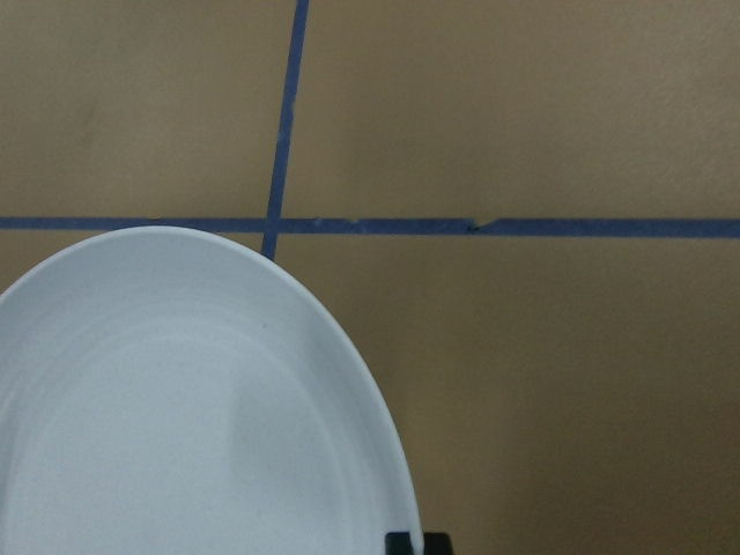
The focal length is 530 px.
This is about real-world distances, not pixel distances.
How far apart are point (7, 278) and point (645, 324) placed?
43.7 centimetres

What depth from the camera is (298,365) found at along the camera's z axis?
0.625 ft

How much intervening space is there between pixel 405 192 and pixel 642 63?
0.145 meters

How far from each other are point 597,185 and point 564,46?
87mm

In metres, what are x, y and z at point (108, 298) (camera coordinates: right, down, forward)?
(-0.101, 0.009, 0.205)

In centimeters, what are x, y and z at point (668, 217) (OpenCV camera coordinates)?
(14.9, -2.9, 26.7)

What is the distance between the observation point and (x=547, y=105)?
0.986 ft

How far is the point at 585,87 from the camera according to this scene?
29.6 centimetres

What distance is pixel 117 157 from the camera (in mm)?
400

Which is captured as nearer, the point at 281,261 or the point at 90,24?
the point at 281,261

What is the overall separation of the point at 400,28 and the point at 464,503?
0.285 meters

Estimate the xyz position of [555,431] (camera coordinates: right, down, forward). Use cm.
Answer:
(9.0, 7.7, 26.2)

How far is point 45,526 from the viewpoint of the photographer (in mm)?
206

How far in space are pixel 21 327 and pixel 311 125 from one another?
0.684ft

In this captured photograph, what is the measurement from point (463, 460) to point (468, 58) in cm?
23.2

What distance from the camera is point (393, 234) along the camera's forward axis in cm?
31.3

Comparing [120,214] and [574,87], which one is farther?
[120,214]

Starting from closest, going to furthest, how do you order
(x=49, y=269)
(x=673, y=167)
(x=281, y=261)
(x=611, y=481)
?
(x=49, y=269) < (x=611, y=481) < (x=673, y=167) < (x=281, y=261)

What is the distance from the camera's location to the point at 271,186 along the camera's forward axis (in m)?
0.349

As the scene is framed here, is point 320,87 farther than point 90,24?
No

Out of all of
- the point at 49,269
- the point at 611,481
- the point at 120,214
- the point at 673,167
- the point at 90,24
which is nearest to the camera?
the point at 49,269

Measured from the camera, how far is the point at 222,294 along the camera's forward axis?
0.194 meters

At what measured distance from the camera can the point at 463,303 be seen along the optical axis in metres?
0.291
